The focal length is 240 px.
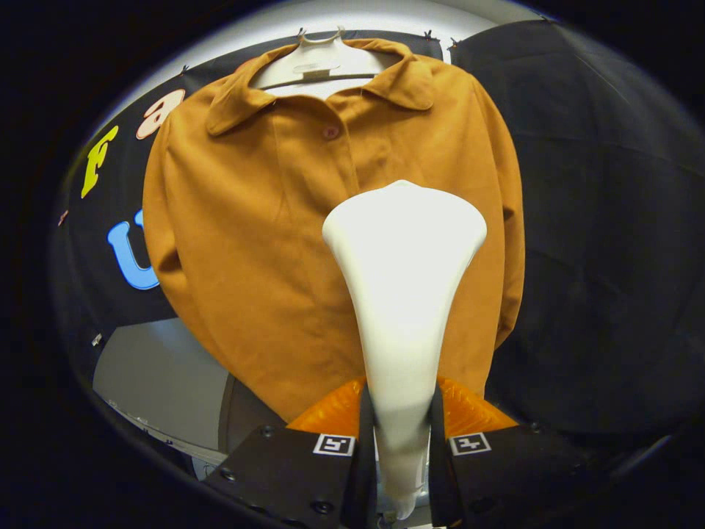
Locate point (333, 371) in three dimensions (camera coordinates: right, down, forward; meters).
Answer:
(-0.029, 0.149, 0.271)

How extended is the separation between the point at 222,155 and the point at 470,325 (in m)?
0.362

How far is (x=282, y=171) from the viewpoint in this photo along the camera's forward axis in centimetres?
21.0

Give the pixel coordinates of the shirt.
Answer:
[274, 242]

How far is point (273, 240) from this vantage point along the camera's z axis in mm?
232

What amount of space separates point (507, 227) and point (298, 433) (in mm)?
314

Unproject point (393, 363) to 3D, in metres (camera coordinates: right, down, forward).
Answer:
(0.018, 0.054, 0.104)

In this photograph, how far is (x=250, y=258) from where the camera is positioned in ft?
0.770

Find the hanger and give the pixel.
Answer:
(317, 62)

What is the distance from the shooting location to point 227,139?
189mm

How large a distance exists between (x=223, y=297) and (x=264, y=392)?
0.156 m

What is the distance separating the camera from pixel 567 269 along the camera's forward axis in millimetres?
466

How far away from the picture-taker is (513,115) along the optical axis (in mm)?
499

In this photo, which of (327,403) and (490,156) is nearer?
(327,403)

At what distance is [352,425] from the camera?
7.9cm

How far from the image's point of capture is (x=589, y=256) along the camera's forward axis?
39.3 cm

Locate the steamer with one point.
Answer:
(404, 279)

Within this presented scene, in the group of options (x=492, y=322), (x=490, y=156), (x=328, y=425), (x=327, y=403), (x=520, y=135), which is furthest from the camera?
(x=520, y=135)

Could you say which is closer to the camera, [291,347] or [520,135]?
[291,347]

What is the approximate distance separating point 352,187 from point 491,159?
16.1 centimetres
